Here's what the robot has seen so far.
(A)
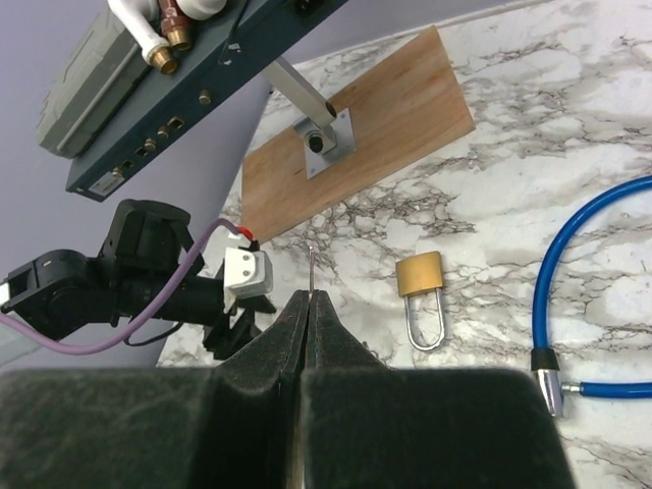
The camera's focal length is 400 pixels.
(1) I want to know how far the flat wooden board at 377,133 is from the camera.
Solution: approximately 24.0 inches
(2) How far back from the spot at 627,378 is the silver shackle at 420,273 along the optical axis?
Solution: approximately 5.6 inches
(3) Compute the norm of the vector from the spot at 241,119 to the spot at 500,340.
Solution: approximately 28.8 inches
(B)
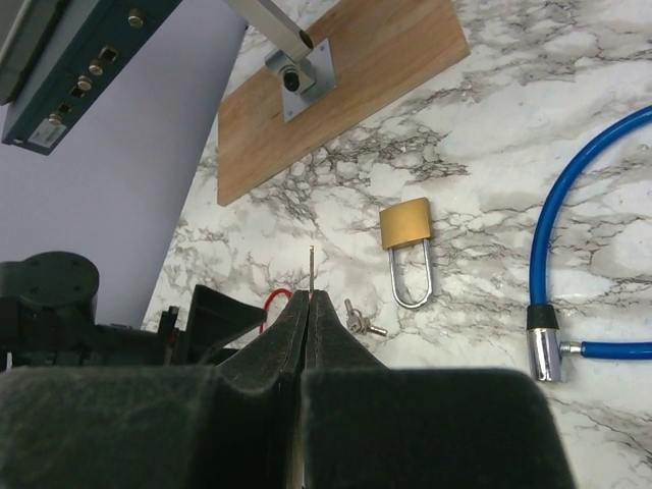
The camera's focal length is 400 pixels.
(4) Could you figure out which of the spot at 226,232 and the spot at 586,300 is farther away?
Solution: the spot at 226,232
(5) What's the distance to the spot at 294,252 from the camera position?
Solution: approximately 21.4 inches
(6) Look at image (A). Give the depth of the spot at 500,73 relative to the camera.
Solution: approximately 20.6 inches
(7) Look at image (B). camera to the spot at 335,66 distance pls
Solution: approximately 22.3 inches
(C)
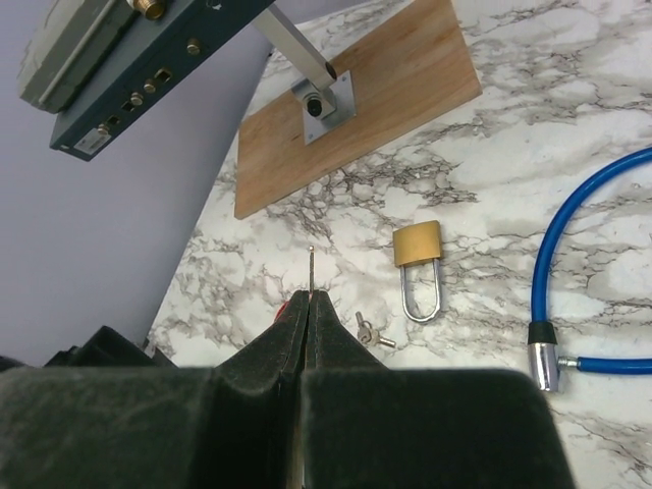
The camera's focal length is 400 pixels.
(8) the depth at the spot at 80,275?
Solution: approximately 28.6 inches
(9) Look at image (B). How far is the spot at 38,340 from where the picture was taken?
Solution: approximately 12.3 inches
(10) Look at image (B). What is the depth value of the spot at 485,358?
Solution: approximately 13.9 inches
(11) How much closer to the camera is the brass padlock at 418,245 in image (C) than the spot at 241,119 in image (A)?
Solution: 17.6 inches
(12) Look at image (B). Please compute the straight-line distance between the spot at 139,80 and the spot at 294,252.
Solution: approximately 18.4 inches
